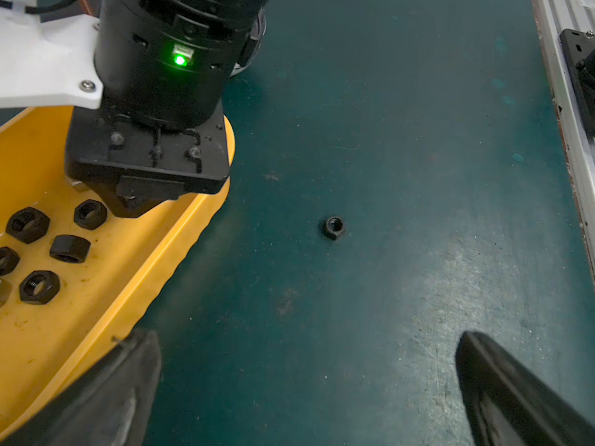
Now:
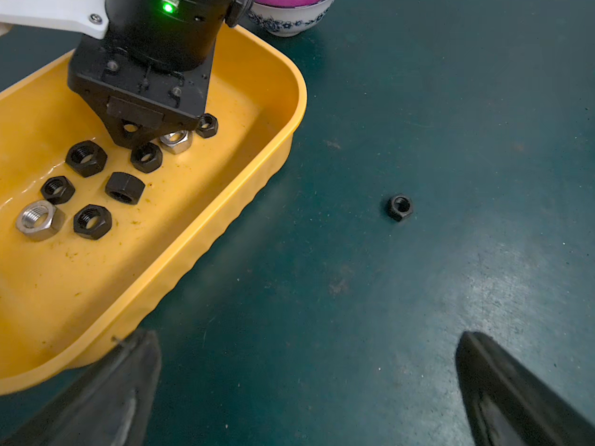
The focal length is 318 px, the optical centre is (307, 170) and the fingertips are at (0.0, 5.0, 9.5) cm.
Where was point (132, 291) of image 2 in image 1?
[84, 347]
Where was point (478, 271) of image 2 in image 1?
[405, 274]
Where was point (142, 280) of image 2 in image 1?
[92, 334]
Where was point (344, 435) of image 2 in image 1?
[298, 443]
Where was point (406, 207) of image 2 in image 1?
[339, 226]
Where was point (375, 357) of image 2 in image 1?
[321, 368]
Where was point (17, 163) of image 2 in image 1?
out of view
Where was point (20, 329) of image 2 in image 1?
out of view
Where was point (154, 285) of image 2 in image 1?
[105, 337]
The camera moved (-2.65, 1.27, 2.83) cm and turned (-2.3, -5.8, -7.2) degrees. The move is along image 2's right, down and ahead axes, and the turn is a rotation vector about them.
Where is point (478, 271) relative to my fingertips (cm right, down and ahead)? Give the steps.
Match in image 1: (405, 274)
Lens distortion: small
With the camera's turn undone = (405, 274) rotated by (2.3, 5.8, 7.2) degrees = (426, 277)
Shift in x = 426 - 478 = -52 px
Pixels from centre = 426 - 307 = 119 px
Depth = (focal length × move right - pixels from centre × move ahead) / shift = (318 × (-2.65) - 119 × 2.83) / (-52) = (-842.7 - 336.77) / (-52) = -1179.47 / (-52) = 22.7 cm
Right of the camera ≈ 12.2 cm
Down from the camera ≈ 6.8 cm
From the fingertips = (right, down, depth) - fingertips = (12.2, 6.8, 22.7) - (0.0, 5.0, 9.5) = (12.2, 1.8, 13.2) cm
Between the fingers? no
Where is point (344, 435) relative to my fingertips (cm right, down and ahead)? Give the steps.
Match in image 1: (298, 443)
Lens distortion: small
With the camera's turn undone = (298, 443) rotated by (2.3, 5.8, 7.2) degrees = (298, 420)
Shift in x = 298 - 344 = -46 px
Pixels from centre = 298 - 307 = -9 px
Depth = (focal length × move right - pixels from centre × move ahead) / shift = (318 × (-2.65) - (-9) × 2.83) / (-46) = (-842.7 - (-25.47)) / (-46) = -817.23 / (-46) = 17.8 cm
Right of the camera ≈ 2.1 cm
Down from the camera ≈ 13.9 cm
From the fingertips = (right, down, depth) - fingertips = (2.1, 13.9, 17.8) - (0.0, 5.0, 9.5) = (2.1, 8.9, 8.3) cm
Between the fingers? no
